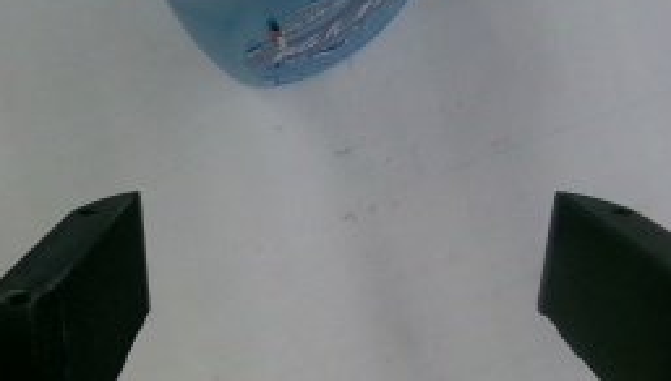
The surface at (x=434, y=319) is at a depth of 24.5 centimetres.
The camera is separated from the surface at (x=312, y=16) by 13.2 centimetres.
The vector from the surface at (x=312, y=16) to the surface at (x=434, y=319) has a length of 15.5 centimetres.
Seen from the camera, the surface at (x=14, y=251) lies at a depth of 23.4 centimetres.
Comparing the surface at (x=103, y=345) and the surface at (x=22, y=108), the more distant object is the surface at (x=22, y=108).
